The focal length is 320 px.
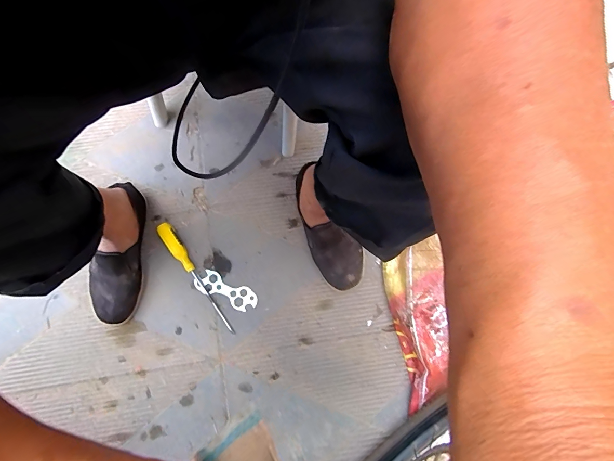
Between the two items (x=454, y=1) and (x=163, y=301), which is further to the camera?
(x=163, y=301)

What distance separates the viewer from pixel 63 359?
0.594 metres

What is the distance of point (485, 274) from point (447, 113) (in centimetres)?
6.6

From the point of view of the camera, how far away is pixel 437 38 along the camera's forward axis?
0.129 m

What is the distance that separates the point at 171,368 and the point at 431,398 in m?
0.476

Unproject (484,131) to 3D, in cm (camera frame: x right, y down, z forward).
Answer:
(5.8, -3.2, 10.4)

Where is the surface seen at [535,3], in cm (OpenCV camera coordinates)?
(8.0, -7.9, 11.2)

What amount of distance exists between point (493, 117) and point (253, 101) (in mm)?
670

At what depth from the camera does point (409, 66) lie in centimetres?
14.1

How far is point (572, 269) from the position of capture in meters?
0.077

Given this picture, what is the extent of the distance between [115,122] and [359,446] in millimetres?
809

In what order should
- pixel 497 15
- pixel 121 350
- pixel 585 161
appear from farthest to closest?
1. pixel 121 350
2. pixel 497 15
3. pixel 585 161

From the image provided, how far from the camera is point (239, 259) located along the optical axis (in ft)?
2.071

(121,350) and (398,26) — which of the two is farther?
(121,350)

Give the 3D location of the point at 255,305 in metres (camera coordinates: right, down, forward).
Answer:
(-0.100, 0.145, 0.614)

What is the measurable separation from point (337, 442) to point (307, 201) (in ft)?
1.427

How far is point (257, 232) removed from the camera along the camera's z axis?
0.640 meters

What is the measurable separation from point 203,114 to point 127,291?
0.387m

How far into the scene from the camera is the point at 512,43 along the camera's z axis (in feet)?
0.363

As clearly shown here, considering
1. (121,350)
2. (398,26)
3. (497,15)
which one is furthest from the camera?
(121,350)

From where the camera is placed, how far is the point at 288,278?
2.062ft

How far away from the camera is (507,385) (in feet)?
0.241
